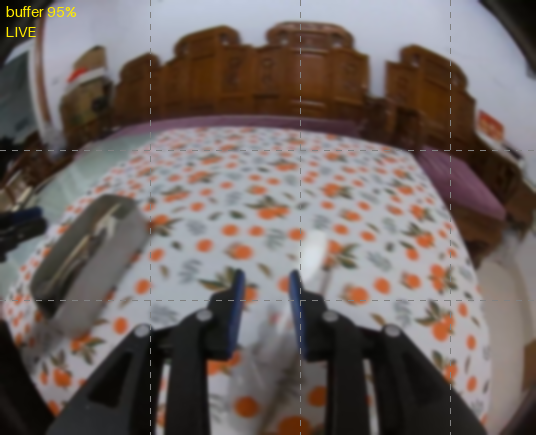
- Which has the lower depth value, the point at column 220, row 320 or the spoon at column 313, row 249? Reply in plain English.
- Pretty sure it's the point at column 220, row 320.
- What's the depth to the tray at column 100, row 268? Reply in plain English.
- Roughly 17.8 centimetres from the viewpoint.
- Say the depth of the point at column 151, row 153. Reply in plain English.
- Around 50.0 centimetres.
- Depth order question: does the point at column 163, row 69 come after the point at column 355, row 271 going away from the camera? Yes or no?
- yes
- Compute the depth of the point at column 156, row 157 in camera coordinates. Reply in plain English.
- Estimated at 47.3 centimetres.
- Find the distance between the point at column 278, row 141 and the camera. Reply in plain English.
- Maybe 49.7 centimetres.
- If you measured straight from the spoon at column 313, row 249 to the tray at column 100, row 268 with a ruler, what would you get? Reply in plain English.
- Just about 25.8 centimetres.
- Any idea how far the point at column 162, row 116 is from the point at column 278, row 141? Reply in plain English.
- Approximately 131.2 centimetres.
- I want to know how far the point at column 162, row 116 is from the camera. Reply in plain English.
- 128.3 centimetres or so.
